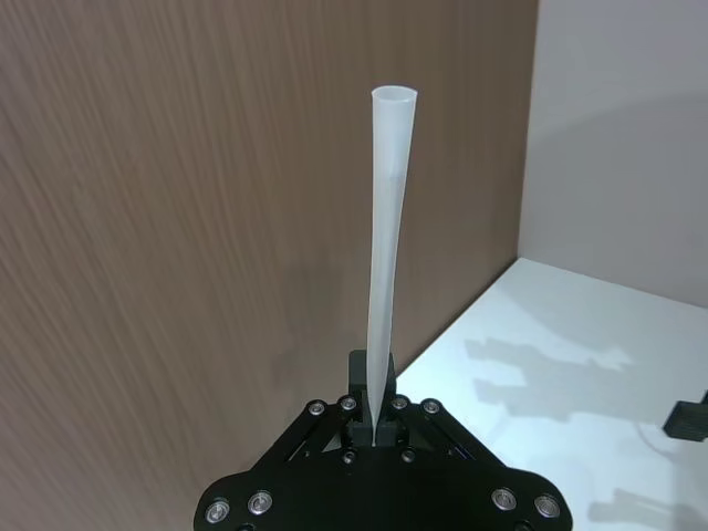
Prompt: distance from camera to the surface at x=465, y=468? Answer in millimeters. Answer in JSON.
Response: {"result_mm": 130}

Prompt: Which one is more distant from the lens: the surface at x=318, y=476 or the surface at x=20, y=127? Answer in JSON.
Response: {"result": "surface at x=20, y=127"}

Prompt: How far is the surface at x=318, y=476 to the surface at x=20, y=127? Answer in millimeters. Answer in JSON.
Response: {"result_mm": 201}

